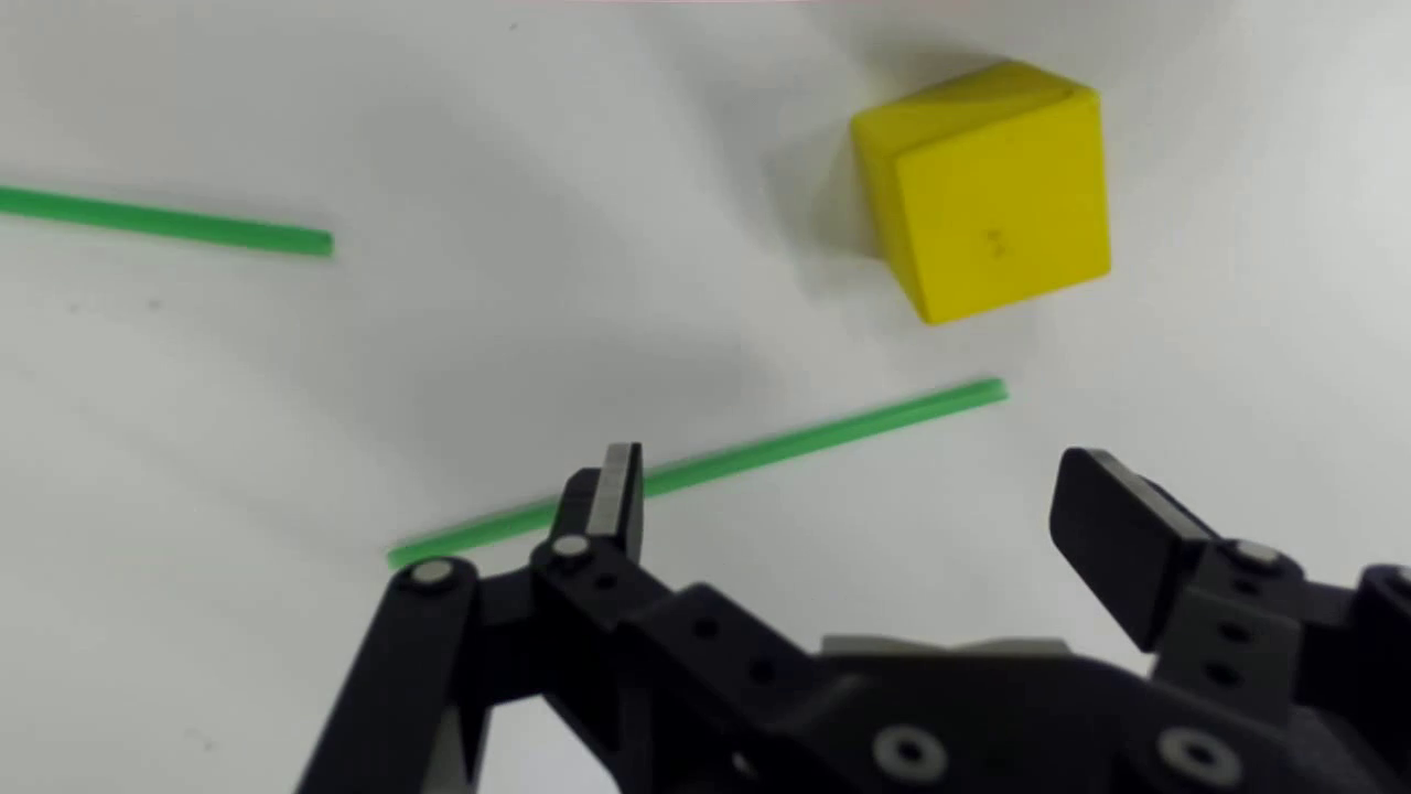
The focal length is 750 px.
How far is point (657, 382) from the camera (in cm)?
27.1
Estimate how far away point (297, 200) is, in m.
0.24
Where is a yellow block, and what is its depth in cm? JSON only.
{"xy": [982, 150], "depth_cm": 18.4}
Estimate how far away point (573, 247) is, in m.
0.24
